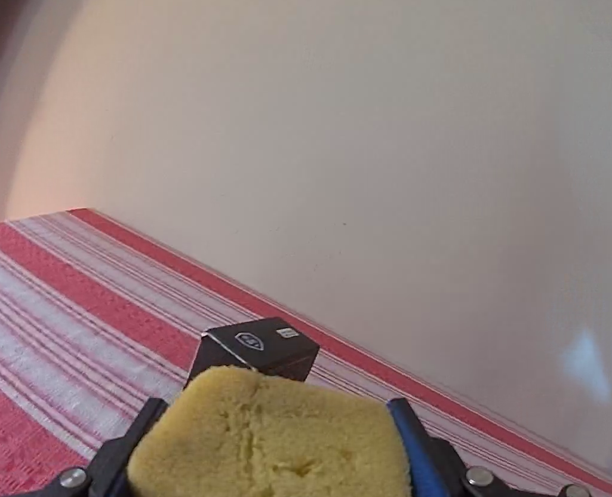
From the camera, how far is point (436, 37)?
43.0 cm

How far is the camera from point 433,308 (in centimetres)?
48.7

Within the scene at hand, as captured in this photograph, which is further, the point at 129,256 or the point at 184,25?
the point at 184,25

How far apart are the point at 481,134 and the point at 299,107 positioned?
247mm

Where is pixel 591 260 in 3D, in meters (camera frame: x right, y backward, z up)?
(0.454, -0.453, 0.005)

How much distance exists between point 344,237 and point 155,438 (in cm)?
42.3

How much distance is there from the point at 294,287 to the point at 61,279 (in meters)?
0.301

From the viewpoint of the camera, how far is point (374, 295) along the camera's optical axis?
492 millimetres

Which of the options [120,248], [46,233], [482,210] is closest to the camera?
[46,233]

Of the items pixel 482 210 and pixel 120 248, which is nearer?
pixel 120 248

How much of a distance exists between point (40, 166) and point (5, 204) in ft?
0.401

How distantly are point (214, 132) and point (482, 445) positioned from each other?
0.536 metres

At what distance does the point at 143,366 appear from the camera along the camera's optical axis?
0.238 meters

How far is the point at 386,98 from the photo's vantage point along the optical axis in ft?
1.480

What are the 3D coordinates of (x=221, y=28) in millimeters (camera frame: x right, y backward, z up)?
(-112, -453, 324)

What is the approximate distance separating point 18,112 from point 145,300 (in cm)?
51.0

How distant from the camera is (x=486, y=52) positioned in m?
0.425

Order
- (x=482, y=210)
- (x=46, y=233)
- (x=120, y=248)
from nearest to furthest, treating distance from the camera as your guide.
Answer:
(x=46, y=233) → (x=120, y=248) → (x=482, y=210)

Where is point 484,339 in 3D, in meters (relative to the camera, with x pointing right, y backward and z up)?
(0.268, -0.488, -0.125)

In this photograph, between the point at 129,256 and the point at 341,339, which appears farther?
the point at 341,339

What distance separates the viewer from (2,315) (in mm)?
197

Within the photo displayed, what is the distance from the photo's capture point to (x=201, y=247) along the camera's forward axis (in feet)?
1.650

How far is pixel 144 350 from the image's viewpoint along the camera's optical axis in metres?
0.256
